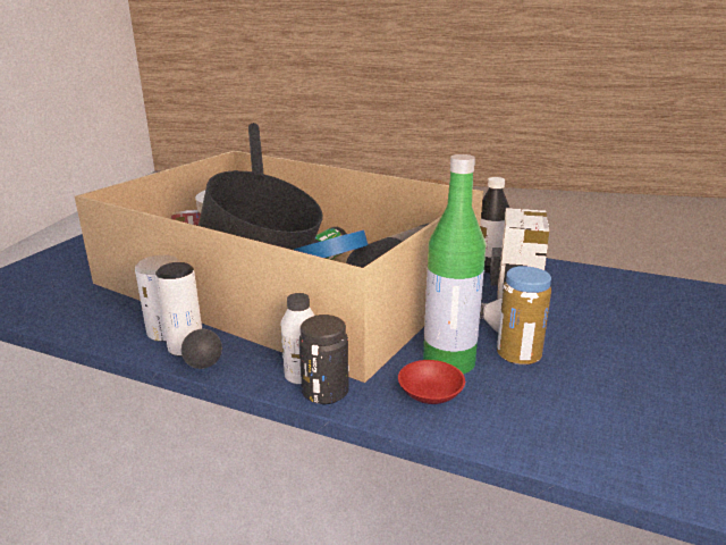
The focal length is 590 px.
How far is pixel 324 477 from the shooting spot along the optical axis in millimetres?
1730

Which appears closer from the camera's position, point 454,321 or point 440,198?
point 454,321

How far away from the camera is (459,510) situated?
1.616 m

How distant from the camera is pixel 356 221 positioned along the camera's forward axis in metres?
1.219

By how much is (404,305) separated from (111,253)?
0.536 meters

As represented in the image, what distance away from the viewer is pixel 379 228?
1194 mm

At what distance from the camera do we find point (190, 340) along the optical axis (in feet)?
2.694

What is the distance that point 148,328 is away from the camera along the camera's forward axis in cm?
90.9

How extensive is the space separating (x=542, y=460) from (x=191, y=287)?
518 millimetres

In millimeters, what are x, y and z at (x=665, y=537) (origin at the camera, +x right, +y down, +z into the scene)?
(786, 689, 1532)

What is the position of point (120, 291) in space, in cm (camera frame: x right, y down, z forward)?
(-43.7, 3.4, 106.3)

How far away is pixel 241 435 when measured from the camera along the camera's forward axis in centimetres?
189.8

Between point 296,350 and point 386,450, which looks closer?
point 386,450

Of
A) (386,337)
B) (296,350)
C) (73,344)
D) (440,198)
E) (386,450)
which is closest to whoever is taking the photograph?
(386,450)

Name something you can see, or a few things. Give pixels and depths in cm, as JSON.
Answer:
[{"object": "bowl", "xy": [431, 380], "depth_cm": 81.0}, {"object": "jar", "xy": [323, 359], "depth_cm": 73.5}, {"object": "can", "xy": [178, 303], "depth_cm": 83.5}]

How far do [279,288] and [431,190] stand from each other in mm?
400

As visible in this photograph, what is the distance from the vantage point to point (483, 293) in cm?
106.0

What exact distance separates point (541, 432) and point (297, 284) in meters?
0.369
